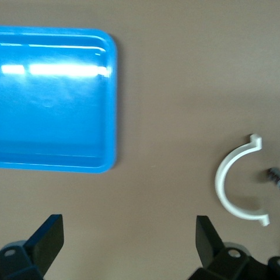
### camera to the blue tray at (108, 105) distance pls
Round it.
Roughly 42 centimeters

### Is point (122, 93) more than 90 centimeters from where the picture was taken? Answer yes or no.
No

### depth of point (166, 250)
Round it.
Roughly 53 centimeters

### How much farther than point (261, 137) is point (170, 270) from the camera? Round it.
Roughly 9 centimeters

### Please tell me the depth of point (77, 89) as seen from the camera. Round it.
Roughly 44 centimeters

